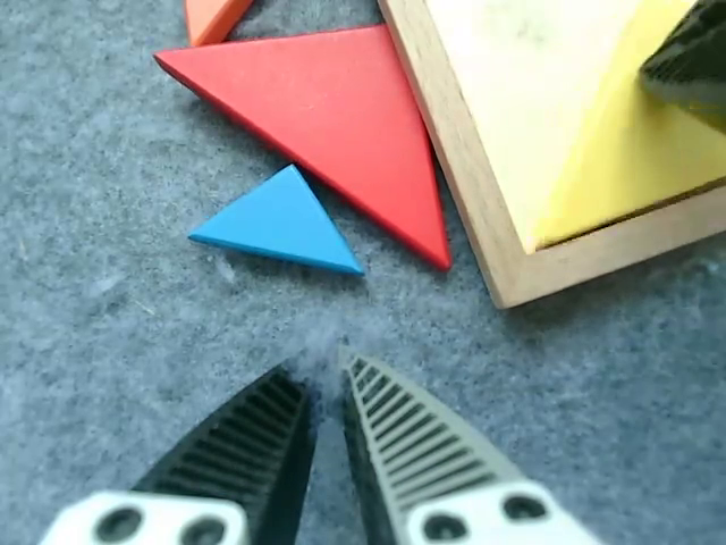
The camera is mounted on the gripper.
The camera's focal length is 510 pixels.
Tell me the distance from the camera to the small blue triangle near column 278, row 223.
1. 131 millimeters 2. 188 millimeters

1

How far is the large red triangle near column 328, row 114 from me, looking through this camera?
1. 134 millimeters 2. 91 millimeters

1

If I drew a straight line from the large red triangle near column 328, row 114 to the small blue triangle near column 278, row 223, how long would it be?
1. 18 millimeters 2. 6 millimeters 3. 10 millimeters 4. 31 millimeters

4

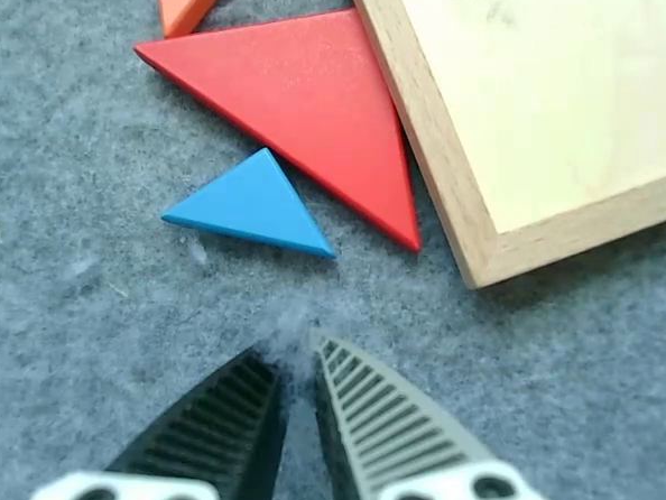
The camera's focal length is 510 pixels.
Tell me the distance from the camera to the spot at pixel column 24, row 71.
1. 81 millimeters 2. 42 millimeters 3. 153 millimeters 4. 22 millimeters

3

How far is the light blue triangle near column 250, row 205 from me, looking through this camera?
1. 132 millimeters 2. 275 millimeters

1

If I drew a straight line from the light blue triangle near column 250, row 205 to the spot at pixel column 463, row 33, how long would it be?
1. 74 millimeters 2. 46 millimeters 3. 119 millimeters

1

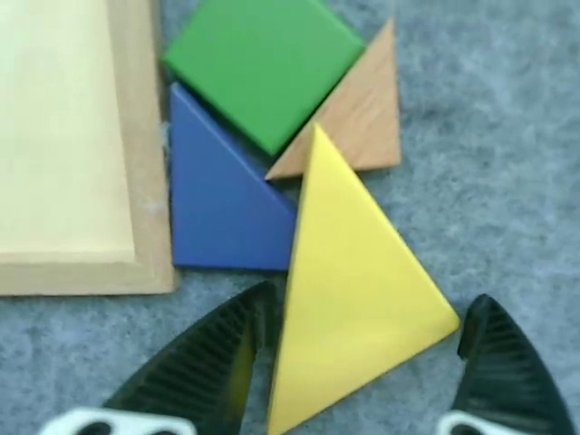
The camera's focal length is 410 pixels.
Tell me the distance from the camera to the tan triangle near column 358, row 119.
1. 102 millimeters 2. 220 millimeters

1

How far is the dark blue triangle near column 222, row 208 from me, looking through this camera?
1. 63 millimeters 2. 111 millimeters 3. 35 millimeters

2

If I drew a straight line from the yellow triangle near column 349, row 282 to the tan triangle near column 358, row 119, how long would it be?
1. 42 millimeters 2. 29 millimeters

1

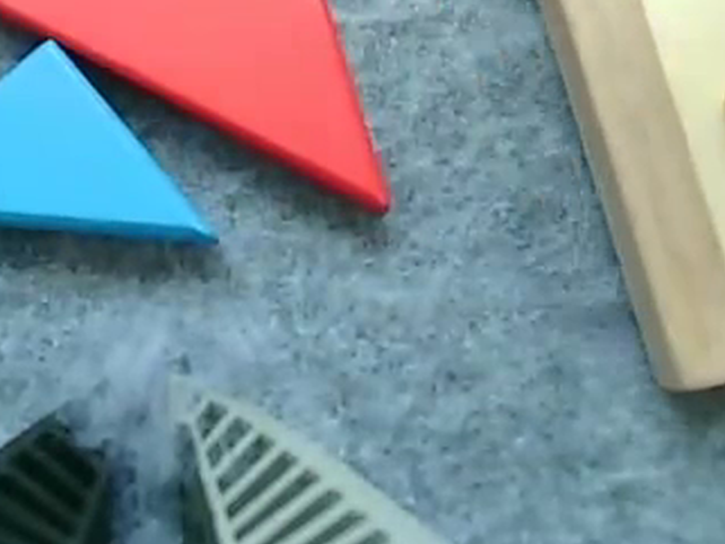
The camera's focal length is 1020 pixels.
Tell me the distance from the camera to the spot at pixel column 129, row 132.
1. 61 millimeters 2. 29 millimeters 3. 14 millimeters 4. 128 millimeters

4

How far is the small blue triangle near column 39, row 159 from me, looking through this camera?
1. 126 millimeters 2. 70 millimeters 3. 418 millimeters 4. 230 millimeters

1

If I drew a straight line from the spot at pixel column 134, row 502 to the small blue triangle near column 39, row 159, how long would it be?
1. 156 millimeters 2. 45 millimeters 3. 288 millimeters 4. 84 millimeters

2

